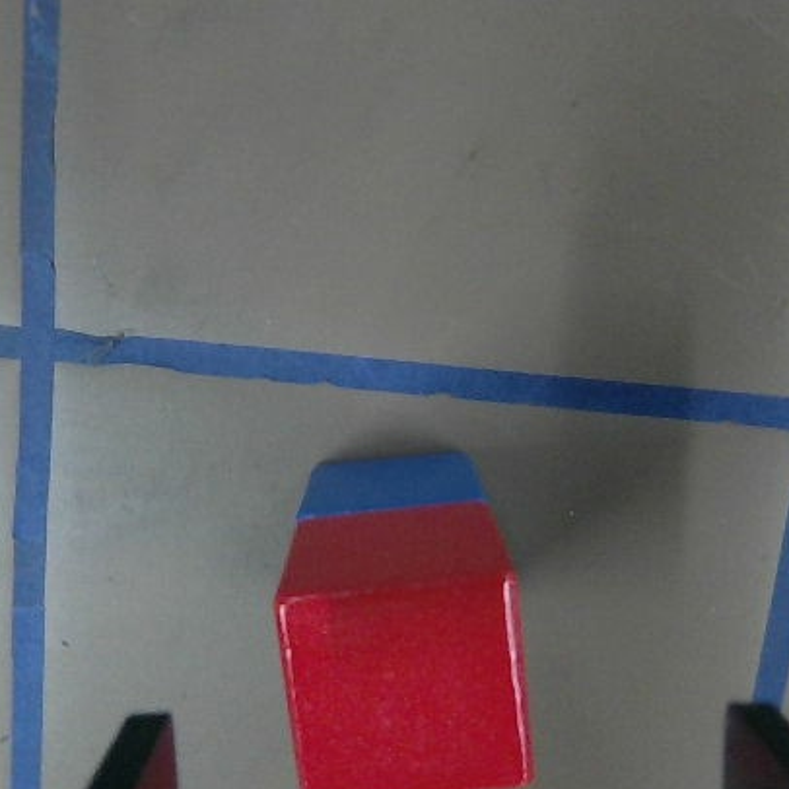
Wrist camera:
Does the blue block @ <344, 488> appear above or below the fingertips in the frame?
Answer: Above.
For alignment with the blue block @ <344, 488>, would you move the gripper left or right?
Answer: Left.
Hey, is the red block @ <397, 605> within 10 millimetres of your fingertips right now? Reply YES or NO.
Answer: NO.
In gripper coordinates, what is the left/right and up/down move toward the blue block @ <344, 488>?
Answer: Left by 2.1 centimetres and up by 2.4 centimetres.
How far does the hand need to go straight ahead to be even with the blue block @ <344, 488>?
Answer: ~9.1 centimetres.
